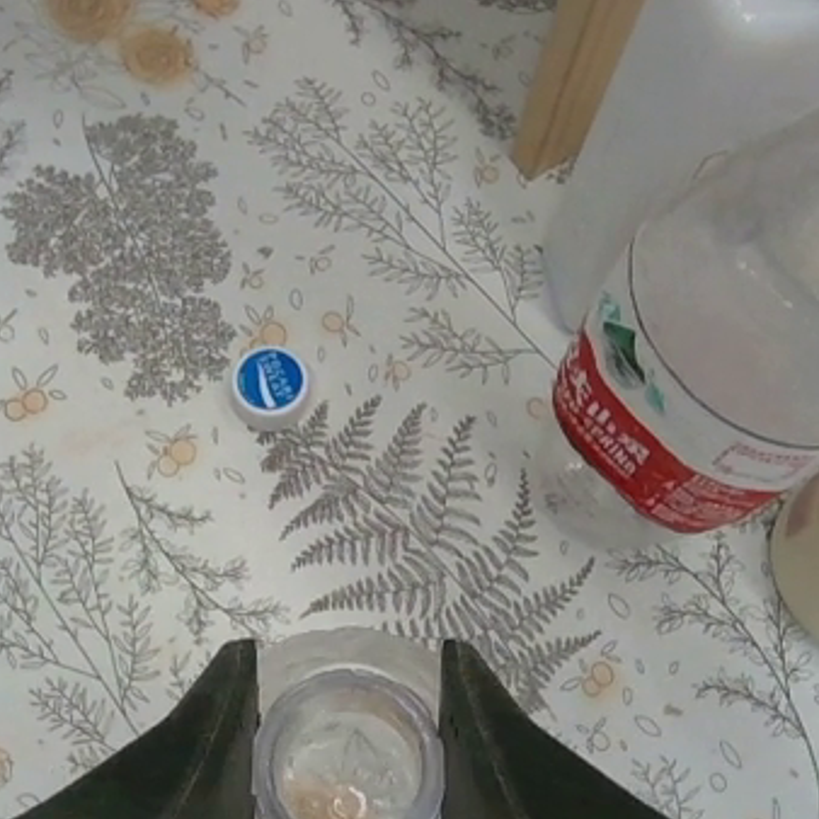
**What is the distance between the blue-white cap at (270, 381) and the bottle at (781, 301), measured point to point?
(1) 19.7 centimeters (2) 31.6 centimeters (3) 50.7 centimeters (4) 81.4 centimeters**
1

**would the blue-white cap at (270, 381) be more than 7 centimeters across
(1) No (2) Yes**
1

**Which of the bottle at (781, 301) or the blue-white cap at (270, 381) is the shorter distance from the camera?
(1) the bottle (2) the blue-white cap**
1

